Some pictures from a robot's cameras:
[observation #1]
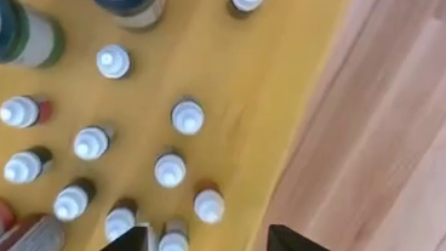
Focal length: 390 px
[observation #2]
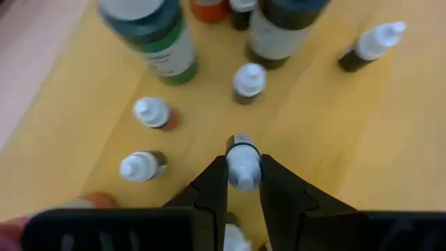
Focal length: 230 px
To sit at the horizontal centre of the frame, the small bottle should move left.
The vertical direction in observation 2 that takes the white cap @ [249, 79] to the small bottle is up.
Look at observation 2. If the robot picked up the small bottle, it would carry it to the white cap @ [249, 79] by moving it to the left in the frame.
